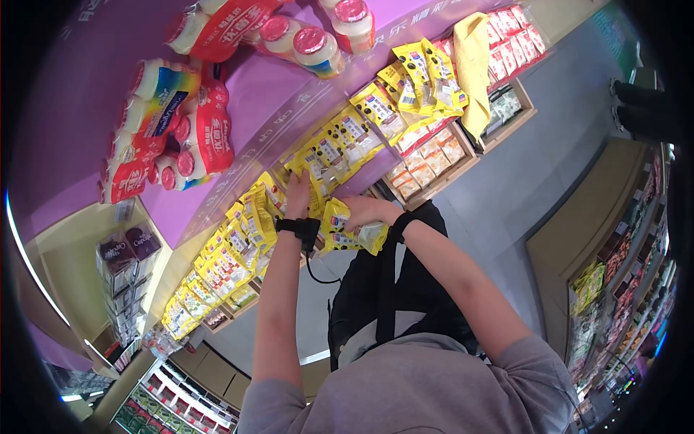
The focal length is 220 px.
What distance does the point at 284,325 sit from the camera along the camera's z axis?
11.70 inches

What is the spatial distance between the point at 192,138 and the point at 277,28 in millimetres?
160

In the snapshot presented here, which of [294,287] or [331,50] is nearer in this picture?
[331,50]

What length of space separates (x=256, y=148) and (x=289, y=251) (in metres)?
0.182

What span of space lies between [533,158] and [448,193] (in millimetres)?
593

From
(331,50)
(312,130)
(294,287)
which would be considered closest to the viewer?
(331,50)

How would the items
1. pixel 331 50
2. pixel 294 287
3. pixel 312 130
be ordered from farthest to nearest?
pixel 312 130
pixel 294 287
pixel 331 50

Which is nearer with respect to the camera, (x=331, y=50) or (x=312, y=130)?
(x=331, y=50)

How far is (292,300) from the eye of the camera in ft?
1.106

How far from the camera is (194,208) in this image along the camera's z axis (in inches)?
12.93

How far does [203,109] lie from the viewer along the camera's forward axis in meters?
0.214

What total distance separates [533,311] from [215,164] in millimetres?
2054

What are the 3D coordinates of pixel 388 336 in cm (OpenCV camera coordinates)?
(7.1, 21.3, 32.9)

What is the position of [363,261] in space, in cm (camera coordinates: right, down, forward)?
(4.5, 13.5, 58.2)

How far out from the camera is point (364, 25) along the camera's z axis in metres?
0.161

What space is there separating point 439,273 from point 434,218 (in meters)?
0.411

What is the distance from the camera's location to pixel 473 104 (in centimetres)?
36.7

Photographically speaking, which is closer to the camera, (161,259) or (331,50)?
(331,50)

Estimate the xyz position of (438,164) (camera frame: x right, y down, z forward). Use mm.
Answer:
(329, -167, 743)

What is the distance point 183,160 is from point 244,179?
1.032ft

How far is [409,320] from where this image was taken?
349mm

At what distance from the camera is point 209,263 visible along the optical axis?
24.28 inches

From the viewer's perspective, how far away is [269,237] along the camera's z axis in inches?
19.46
